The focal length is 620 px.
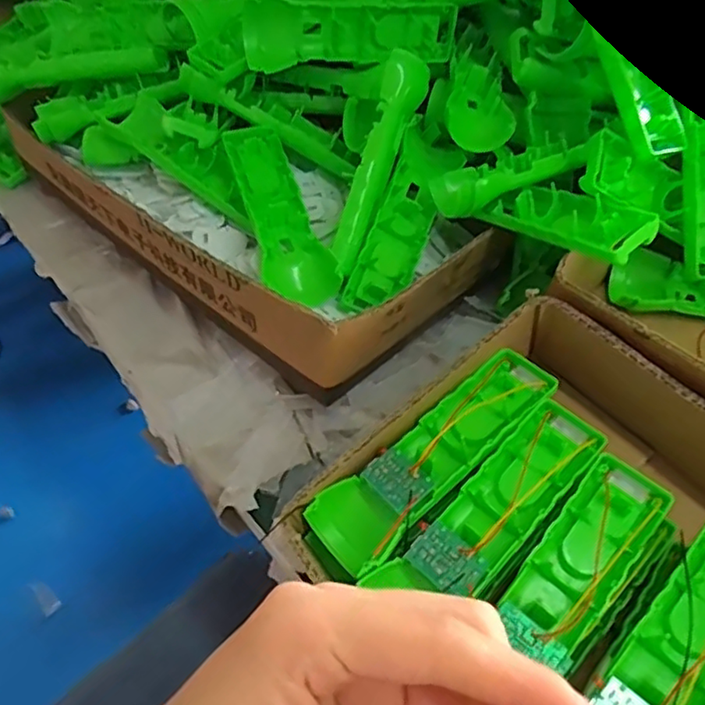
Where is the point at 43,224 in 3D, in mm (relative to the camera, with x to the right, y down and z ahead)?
(-280, -116, 562)

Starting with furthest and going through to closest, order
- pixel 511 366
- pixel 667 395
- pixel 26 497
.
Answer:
pixel 26 497, pixel 511 366, pixel 667 395

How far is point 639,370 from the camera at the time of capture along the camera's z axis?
35.0 cm

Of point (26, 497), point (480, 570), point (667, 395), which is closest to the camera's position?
point (480, 570)

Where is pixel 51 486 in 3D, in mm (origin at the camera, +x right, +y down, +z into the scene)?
(-710, 316, 1468)

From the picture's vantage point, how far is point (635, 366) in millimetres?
351

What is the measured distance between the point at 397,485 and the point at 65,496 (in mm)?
1358

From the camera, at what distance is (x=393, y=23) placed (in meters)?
0.480

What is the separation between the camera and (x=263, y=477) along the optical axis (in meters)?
0.409

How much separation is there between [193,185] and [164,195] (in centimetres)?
3.5

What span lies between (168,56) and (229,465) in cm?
35.7

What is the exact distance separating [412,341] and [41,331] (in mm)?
1210

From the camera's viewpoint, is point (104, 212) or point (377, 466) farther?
point (104, 212)

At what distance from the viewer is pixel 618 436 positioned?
39.3cm

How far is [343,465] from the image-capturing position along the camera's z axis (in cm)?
34.9

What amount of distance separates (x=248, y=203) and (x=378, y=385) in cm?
16.1

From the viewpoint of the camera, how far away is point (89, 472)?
1494 millimetres

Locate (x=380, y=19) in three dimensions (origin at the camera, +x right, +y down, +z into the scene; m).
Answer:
(0.021, -0.254, 0.475)

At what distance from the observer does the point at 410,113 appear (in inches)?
17.89

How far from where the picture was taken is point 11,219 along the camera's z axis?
1.866 ft

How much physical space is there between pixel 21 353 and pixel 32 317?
0.280 ft

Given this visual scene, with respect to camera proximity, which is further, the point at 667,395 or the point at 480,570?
the point at 667,395

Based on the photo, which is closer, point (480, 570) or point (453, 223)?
point (480, 570)
